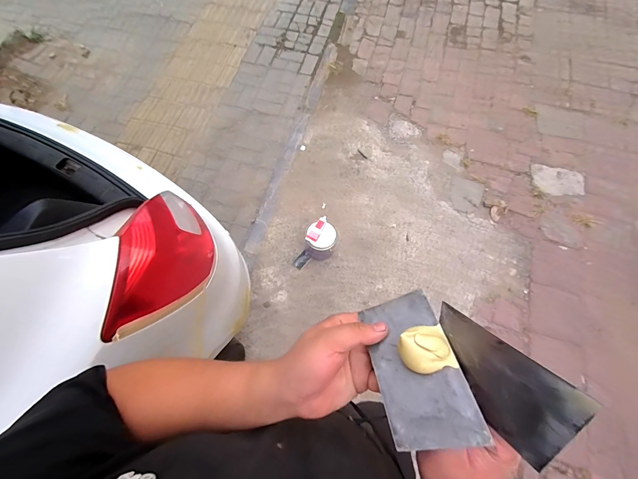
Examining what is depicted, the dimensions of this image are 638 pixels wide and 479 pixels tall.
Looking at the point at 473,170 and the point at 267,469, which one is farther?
the point at 473,170

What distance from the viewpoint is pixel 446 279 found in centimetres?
154.4

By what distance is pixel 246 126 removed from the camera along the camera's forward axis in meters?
1.917

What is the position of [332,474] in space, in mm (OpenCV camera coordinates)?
(13, 227, 302)

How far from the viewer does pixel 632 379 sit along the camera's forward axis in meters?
1.382

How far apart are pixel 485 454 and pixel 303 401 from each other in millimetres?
158

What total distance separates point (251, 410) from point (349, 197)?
4.920ft

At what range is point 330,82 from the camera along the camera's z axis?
2.066 m

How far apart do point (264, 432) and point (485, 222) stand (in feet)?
5.422

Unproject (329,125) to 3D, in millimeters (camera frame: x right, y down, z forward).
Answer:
(66, -702, 1928)

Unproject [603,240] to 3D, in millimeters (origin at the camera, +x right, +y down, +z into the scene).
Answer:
(1435, 6, 1575)

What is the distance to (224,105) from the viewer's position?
78.00 inches

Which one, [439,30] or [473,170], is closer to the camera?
[473,170]

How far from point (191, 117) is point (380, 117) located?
1180mm

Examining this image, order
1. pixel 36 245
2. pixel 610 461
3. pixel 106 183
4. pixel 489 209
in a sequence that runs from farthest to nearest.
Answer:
pixel 489 209 → pixel 610 461 → pixel 106 183 → pixel 36 245

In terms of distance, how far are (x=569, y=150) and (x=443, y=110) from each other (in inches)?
29.36

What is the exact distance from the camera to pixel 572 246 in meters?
1.568

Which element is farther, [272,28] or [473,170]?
[272,28]

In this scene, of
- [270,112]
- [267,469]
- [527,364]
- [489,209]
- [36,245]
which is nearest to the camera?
[527,364]

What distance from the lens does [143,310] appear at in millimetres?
595

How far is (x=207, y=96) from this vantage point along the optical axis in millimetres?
1997

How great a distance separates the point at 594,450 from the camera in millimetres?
1238

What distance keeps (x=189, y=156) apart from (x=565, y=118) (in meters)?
2.268
